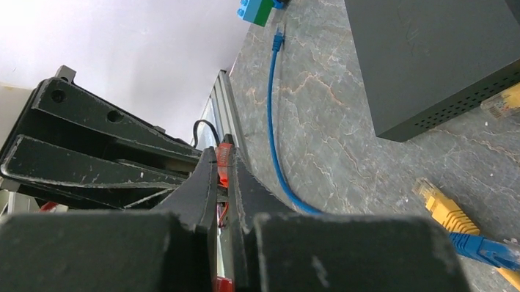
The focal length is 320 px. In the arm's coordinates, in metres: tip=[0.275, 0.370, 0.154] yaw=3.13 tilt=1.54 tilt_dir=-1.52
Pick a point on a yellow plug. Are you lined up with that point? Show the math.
Yellow plug: pixel (452, 219)
Spot straight below the gripper: (428, 196)
Gap right in the picture ≈ 0.009 m
Gap up in the picture ≈ -0.016 m
Picture right, in the arm's axes = (cos(yaw), sin(yaw)) = (cos(3.13), sin(3.13)) = (-1.000, 0.012)
Picture up, in the arm's axes = (-sin(yaw), cos(yaw)) = (-0.012, -1.000)
Move = gap right * picture right + gap up * picture up = 0.009 * (-1.000, 0.012) + (-0.016) * (-0.012, -1.000) = (-0.009, 0.016) m
New position = tip + move = (0.275, 0.370) + (-0.009, 0.016) = (0.266, 0.386) m
Length of the move = sqrt((-0.009)^2 + 0.016^2) = 0.018 m
Lined up (within 0.02 m)? 0.018 < 0.02, so yes
